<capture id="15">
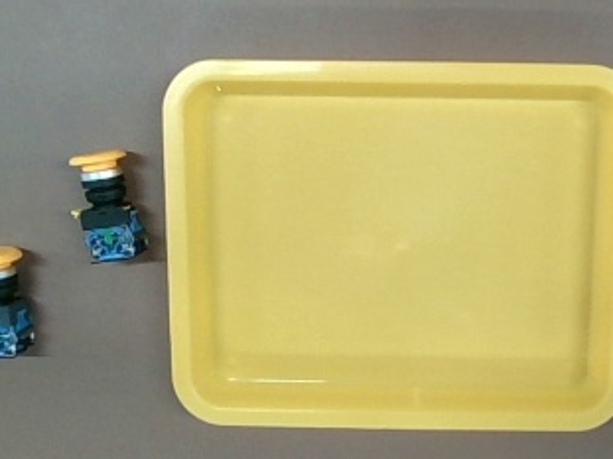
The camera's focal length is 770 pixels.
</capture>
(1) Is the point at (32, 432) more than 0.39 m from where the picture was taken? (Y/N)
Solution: Y.
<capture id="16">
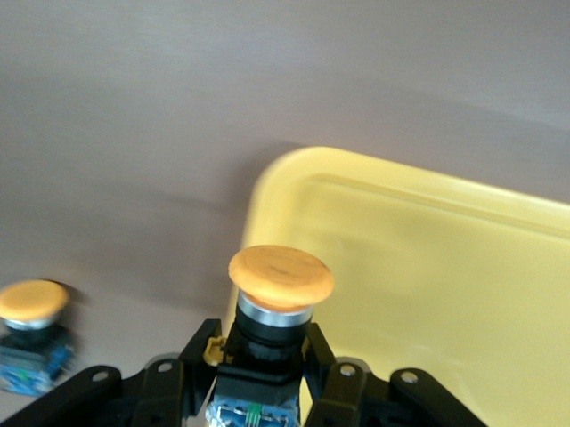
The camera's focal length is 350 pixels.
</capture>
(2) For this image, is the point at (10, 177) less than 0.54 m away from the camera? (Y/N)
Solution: Y.
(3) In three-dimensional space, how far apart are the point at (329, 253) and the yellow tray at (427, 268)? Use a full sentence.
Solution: The distance separating the point at (329, 253) and the yellow tray at (427, 268) is roughly 0.067 m.
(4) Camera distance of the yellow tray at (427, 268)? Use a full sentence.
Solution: The camera is separated from the yellow tray at (427, 268) by 0.230 m.
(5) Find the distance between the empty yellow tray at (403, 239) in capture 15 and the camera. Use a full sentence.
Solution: Judging by eye, the empty yellow tray at (403, 239) in capture 15 is 0.566 m from the camera.
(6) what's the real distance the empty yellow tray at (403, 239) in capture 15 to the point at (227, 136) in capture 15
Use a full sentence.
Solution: The straight-line distance between the empty yellow tray at (403, 239) in capture 15 and the point at (227, 136) in capture 15 is 0.149 m.
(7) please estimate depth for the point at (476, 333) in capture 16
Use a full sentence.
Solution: Relative to the camera, the point at (476, 333) in capture 16 sits at a depth of 0.243 m.
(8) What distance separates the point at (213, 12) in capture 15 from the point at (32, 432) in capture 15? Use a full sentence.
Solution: Measured in 3D, the distance from the point at (213, 12) in capture 15 to the point at (32, 432) in capture 15 is 0.356 m.
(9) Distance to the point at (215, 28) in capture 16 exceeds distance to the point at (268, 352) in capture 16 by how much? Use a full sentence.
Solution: Compared with the point at (268, 352) in capture 16, the point at (215, 28) in capture 16 is farther from the lens by 0.067 m.
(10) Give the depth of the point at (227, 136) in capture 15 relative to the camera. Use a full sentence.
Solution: In camera coordinates, the point at (227, 136) in capture 15 has a depth of 0.576 m.
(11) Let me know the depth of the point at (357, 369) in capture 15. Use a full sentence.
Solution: Seen from the camera, the point at (357, 369) in capture 15 lies at a depth of 0.587 m.
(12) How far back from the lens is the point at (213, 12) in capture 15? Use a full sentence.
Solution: The camera depth at the point at (213, 12) in capture 15 is 0.565 m.
